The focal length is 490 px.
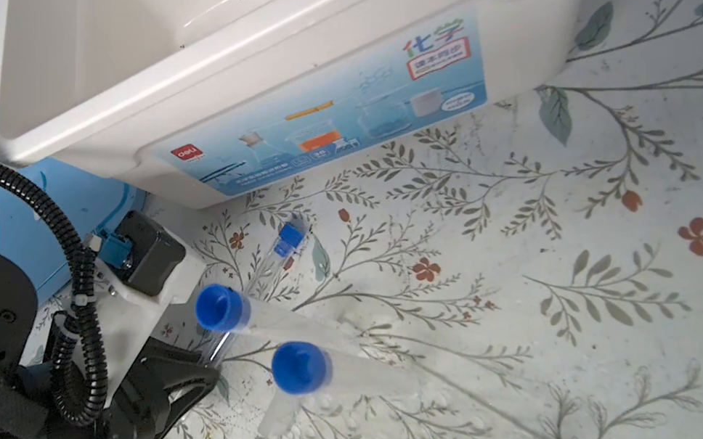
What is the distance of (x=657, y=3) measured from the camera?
1.069 ft

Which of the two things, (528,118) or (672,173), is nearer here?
(672,173)

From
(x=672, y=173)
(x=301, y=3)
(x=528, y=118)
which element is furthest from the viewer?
(x=528, y=118)

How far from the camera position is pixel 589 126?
317 mm

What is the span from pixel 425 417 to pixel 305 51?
0.658 ft

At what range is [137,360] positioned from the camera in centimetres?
26.1

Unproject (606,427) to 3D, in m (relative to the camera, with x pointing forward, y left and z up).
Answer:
(0.276, -0.116, -0.093)

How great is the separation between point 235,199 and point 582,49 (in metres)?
0.241

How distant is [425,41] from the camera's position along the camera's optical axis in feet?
0.783

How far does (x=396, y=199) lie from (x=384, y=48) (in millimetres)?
122

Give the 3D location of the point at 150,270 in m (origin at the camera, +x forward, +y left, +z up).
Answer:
(0.230, 0.102, -0.024)

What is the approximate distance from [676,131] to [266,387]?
0.880 feet

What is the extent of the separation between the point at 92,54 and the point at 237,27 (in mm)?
202

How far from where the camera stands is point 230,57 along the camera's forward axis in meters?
0.190

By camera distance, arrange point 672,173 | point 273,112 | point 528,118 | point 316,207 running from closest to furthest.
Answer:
point 273,112
point 672,173
point 528,118
point 316,207

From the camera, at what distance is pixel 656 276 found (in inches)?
11.35

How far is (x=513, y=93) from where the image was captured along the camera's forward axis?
320mm

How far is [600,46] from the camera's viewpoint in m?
0.328

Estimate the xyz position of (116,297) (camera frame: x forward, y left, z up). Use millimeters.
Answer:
(227, 119, -37)

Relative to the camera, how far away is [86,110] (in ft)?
0.670

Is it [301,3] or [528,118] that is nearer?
[301,3]

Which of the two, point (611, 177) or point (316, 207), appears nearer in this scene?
point (611, 177)

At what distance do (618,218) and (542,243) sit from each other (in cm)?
3.7
